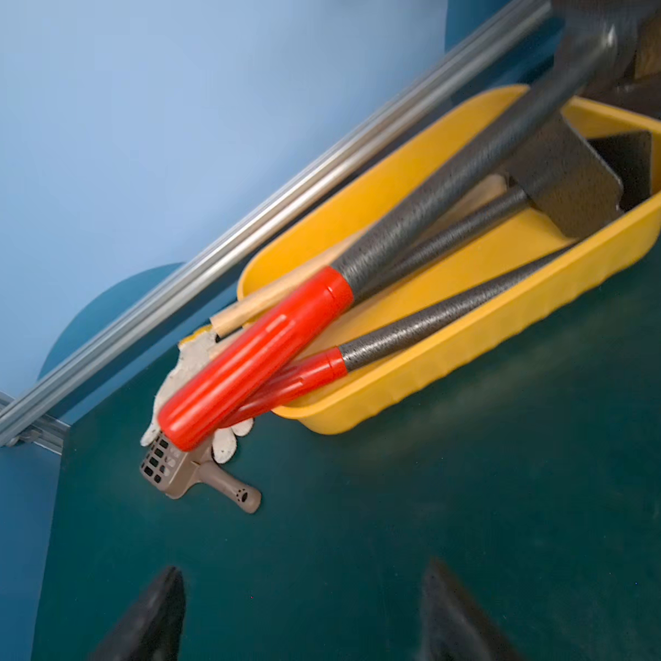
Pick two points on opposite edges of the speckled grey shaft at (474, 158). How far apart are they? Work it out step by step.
True size ≈ 19.7 cm
Opposite edges: (346, 279), (610, 33)
Apparent size = √((610 - 346)² + (279 - 33)²) = 361 px
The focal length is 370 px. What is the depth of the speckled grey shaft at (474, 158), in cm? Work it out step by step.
Distance = focal length · true size / apparent size = 370 · 19.7 / 361 = 20.2 cm
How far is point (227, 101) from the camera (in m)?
0.424
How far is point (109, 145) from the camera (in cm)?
41.6
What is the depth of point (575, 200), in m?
0.293
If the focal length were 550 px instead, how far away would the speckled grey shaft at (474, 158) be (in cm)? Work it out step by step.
Distance = focal length · true size / apparent size = 550 · 19.7 / 361 = 30.0 cm
